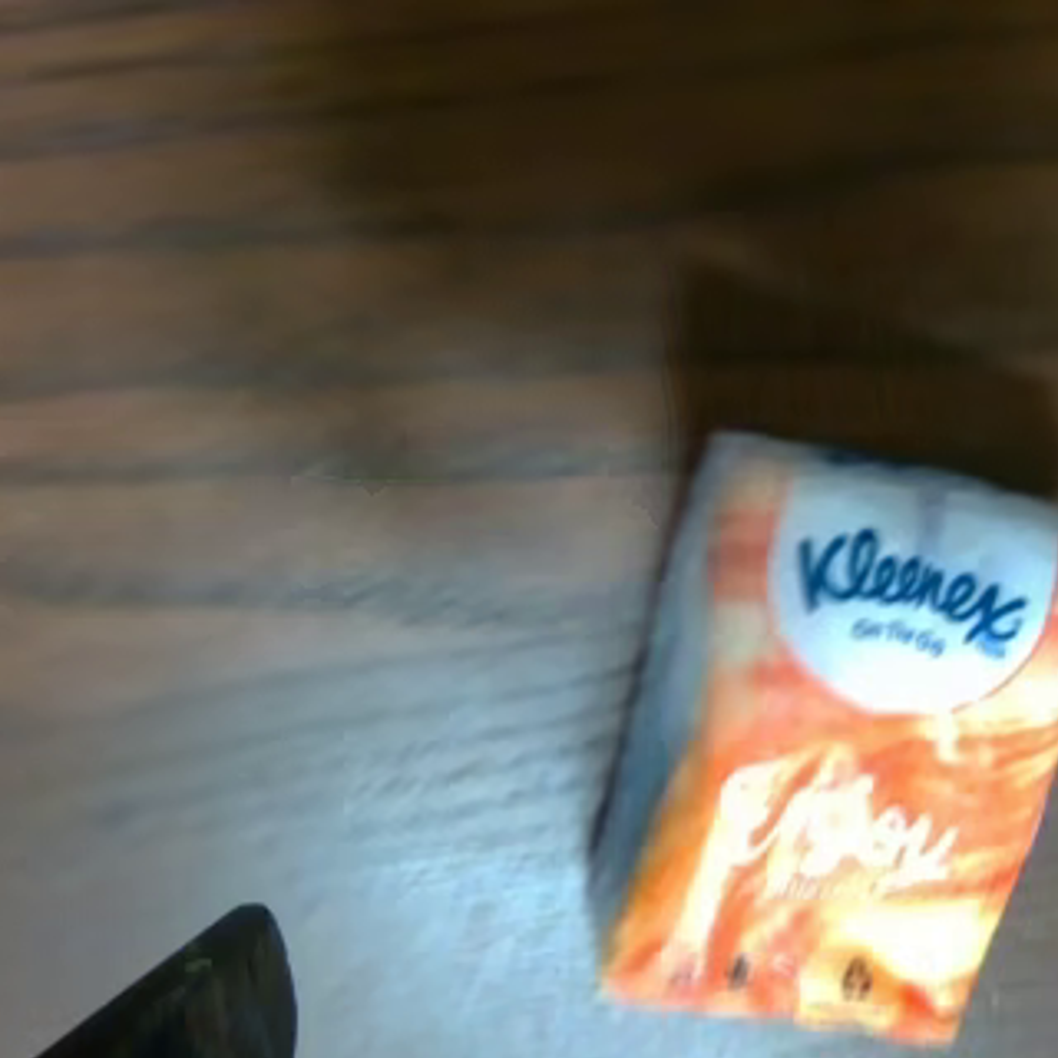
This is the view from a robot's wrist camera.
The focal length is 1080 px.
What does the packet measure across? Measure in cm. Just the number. 5.3
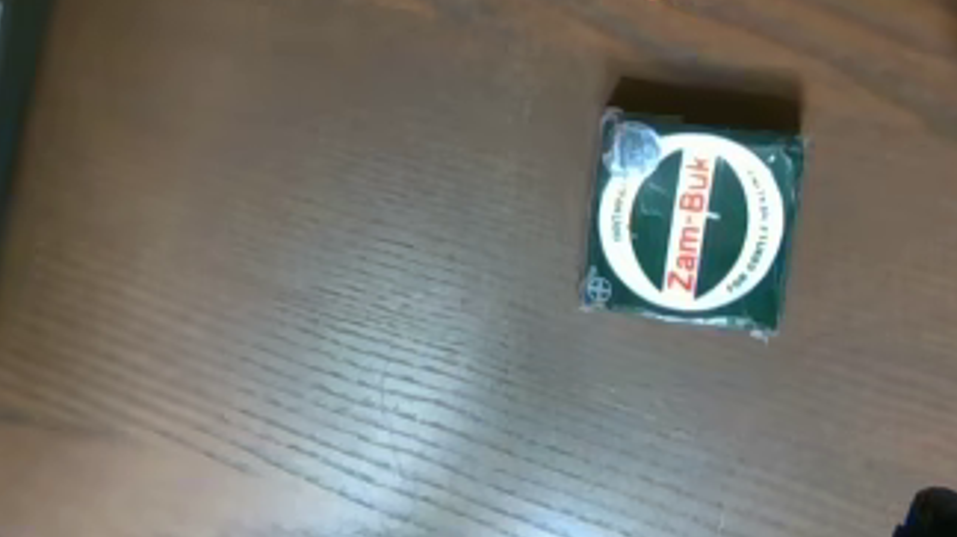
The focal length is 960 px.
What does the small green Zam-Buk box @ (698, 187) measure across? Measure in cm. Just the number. 6.0
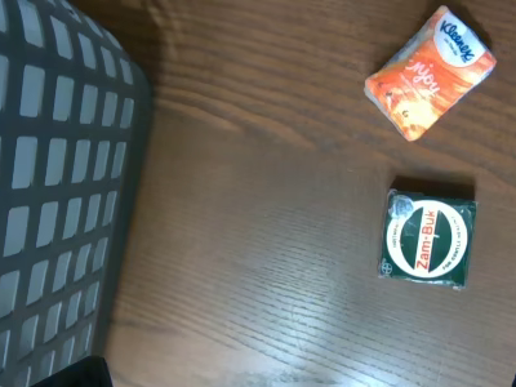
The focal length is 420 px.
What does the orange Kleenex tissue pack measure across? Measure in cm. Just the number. 5.0
